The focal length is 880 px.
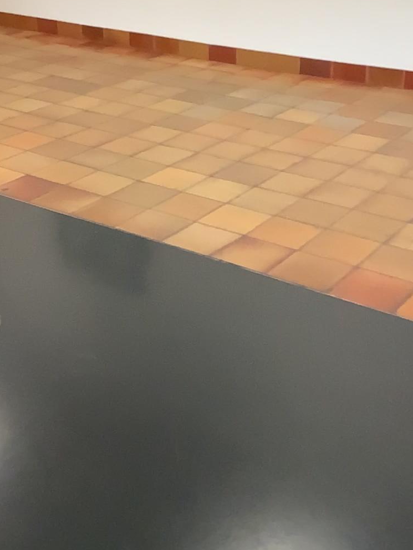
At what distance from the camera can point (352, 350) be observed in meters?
2.83

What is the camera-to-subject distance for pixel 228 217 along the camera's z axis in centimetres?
375

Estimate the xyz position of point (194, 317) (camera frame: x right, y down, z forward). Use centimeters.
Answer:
(-4, 14, 301)

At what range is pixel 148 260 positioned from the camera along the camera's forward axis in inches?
134

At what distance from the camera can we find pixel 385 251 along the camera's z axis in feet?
11.4

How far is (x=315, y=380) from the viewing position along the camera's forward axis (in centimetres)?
268

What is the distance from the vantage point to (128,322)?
9.76ft

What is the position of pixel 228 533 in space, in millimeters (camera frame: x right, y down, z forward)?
(48, 599, 2099)

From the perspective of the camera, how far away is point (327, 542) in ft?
6.84

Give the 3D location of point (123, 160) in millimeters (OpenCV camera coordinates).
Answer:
(-414, -578, 4383)

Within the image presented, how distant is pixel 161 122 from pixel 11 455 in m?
2.93

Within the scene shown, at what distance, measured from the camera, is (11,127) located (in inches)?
190

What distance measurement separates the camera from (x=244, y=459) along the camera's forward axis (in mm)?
2344
